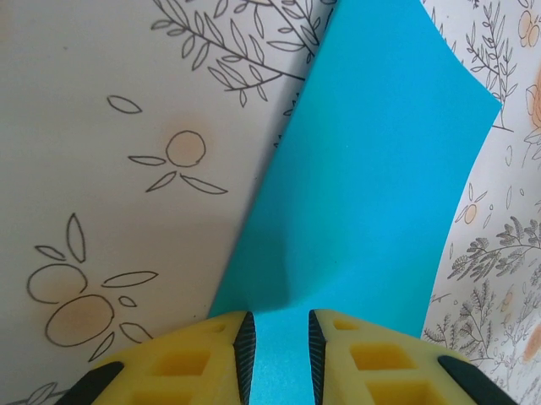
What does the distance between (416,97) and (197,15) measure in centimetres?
7.2

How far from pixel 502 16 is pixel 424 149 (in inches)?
2.26

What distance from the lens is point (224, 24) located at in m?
0.067

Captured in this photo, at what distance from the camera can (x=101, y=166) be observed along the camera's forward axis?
0.063 meters

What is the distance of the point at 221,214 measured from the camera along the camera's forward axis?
0.079 m

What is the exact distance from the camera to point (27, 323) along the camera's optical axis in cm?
6.3

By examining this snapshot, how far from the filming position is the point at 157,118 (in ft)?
0.215

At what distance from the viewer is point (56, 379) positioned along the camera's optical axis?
0.069 m

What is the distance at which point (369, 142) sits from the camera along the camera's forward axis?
0.098 m

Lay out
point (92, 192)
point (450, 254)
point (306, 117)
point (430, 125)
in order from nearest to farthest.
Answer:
point (92, 192), point (306, 117), point (430, 125), point (450, 254)

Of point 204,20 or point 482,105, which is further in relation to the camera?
point 482,105

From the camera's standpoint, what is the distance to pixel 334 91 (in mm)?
86

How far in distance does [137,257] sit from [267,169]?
0.037 meters

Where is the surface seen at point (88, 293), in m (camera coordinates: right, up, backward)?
(-0.039, -0.019, -0.068)

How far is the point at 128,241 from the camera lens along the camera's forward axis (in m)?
0.069

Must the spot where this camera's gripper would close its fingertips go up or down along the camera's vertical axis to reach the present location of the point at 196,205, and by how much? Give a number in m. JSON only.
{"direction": "up", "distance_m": 0.034}

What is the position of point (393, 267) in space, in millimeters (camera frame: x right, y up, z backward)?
(45, -24, -124)

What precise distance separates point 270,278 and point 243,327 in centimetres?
1.6

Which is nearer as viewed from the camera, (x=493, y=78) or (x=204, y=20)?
(x=204, y=20)

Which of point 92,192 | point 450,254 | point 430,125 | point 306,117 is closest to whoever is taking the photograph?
point 92,192

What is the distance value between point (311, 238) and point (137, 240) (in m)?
0.048

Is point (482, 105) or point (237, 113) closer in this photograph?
point (237, 113)

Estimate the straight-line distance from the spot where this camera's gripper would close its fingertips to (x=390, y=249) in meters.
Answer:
0.051

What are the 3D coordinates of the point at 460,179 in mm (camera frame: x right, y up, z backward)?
(75, 10, -132)

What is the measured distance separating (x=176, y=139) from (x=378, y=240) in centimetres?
7.7

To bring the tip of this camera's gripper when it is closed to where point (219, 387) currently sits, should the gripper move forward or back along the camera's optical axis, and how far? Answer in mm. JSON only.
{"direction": "back", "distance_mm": 33}

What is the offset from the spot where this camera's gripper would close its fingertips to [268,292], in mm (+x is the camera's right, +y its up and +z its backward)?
(-3, 9, 0)
